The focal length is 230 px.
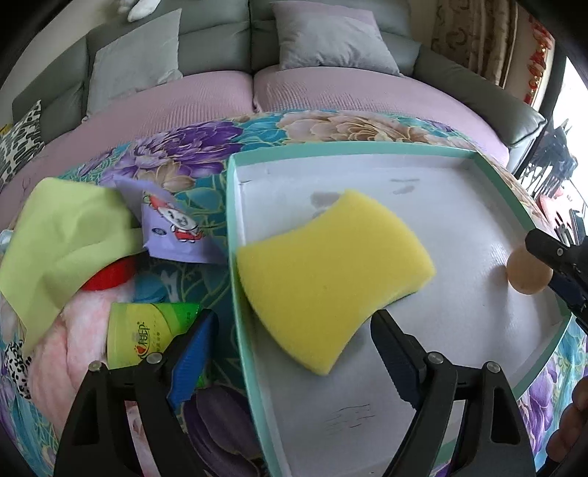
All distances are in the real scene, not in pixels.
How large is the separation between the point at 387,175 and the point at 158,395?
228 millimetres

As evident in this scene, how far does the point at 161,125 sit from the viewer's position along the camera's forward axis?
0.967ft

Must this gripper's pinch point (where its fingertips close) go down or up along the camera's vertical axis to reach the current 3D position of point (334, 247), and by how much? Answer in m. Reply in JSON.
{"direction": "up", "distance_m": 0.037}

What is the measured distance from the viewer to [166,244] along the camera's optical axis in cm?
10.8

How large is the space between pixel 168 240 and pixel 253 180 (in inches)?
3.91

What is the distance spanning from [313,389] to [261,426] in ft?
0.121

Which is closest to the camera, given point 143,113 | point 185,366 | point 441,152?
point 185,366

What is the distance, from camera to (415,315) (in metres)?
0.126

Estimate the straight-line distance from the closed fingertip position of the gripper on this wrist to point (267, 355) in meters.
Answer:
0.030

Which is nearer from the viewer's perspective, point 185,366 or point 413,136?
point 185,366

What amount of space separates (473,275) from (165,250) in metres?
0.217

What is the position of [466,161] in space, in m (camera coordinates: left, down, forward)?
(-0.216, -0.114, 0.202)

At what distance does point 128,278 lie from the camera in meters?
0.121

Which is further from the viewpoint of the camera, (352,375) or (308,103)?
(308,103)

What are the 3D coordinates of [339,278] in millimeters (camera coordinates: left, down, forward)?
(-23, 12, 107)

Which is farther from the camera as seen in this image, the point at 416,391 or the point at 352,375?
the point at 352,375

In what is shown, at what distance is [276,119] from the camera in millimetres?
266

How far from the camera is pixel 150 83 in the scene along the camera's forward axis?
1.488 ft

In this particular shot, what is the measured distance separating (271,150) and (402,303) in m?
0.150

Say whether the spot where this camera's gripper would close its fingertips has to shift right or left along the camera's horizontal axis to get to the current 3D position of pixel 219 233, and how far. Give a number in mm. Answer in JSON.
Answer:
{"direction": "left", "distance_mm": 54}

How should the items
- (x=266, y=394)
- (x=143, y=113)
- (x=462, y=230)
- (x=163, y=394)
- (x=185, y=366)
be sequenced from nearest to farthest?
(x=163, y=394), (x=185, y=366), (x=266, y=394), (x=462, y=230), (x=143, y=113)

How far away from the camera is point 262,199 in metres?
0.175

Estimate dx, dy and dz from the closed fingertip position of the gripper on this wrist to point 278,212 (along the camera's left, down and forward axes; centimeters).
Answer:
(1.1, -6.5, 3.7)

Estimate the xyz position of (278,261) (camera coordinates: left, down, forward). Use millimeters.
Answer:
(7, 4, 112)

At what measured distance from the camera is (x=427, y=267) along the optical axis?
0.111 metres

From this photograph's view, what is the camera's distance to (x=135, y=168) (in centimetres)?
21.5

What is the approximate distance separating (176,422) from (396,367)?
0.081 m
